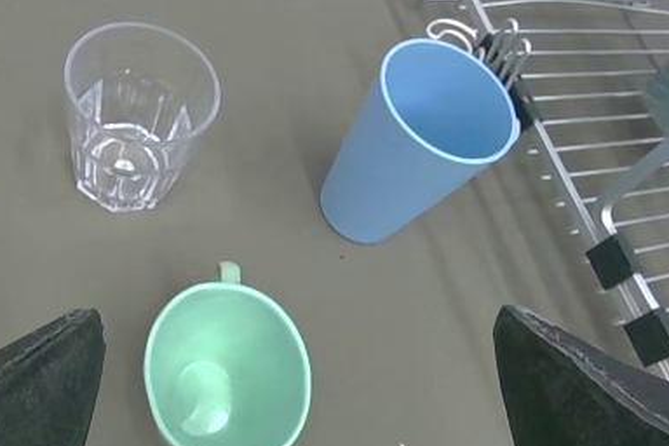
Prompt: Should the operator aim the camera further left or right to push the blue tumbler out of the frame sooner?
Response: left

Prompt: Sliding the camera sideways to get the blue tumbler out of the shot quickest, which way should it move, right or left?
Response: left

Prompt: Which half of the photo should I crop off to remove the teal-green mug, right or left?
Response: left

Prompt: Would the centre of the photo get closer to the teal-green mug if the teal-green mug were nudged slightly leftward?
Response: no

